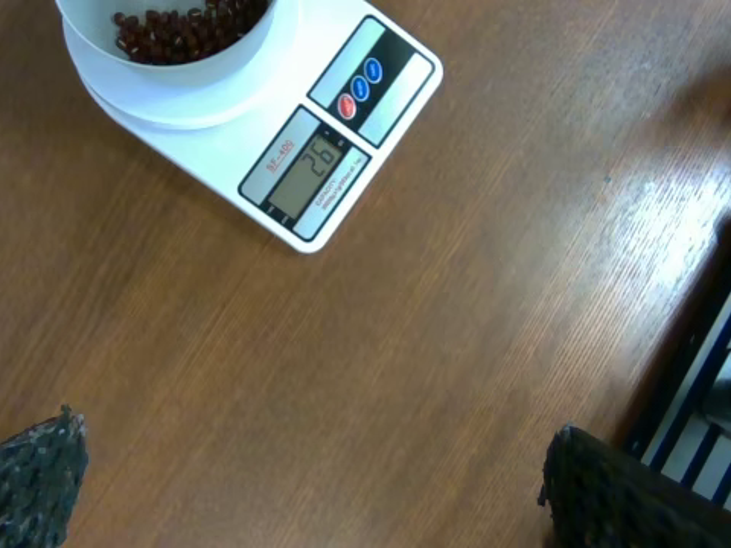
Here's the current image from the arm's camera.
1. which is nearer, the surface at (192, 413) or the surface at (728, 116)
the surface at (192, 413)
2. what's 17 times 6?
102
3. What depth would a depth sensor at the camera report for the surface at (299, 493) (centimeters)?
30.1 centimeters
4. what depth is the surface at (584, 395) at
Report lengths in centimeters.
32.4 centimeters
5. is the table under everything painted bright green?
No, the table is brown with a wood grain.
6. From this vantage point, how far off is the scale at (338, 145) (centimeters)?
30.7 centimeters
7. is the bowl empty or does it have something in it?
It has some small dark reddish-brown beads or beans in it.
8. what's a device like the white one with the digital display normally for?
Weighing things, often ingredients.
